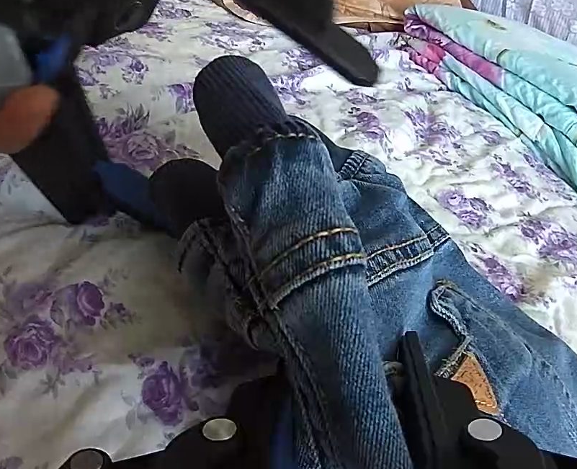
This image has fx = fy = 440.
Query: For this image, determine the depth of the jeans near (351, 291). Tell me briefly.
Result: Maybe 113 mm.
Query: For this image, determine the depth of the surface at (567, 439). Tell me briefly.
Result: Maybe 142 mm.
Query: For this image, determine the depth of the surface at (112, 289). Tell me briefly.
Result: Maybe 160 mm.
Query: For this image, determine the depth of the surface at (44, 258). Tell me briefly.
Result: Maybe 159 mm.
